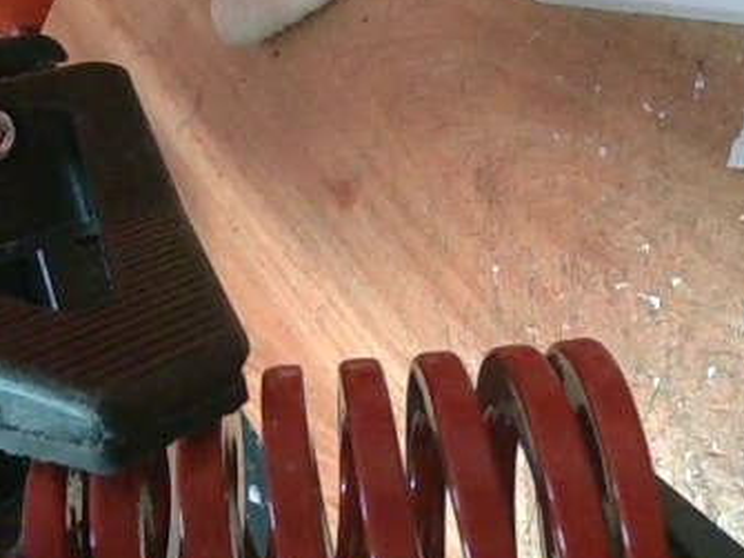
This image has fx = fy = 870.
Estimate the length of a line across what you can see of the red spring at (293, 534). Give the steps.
True span ≈ 5.2 cm
Opposite edges: (23, 557), (658, 503)
Span in pixels = √((658 - 23)² + (557 - 503)²) = 637 px
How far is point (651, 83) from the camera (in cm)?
28.8
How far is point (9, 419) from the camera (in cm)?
7.2
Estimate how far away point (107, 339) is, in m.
0.076
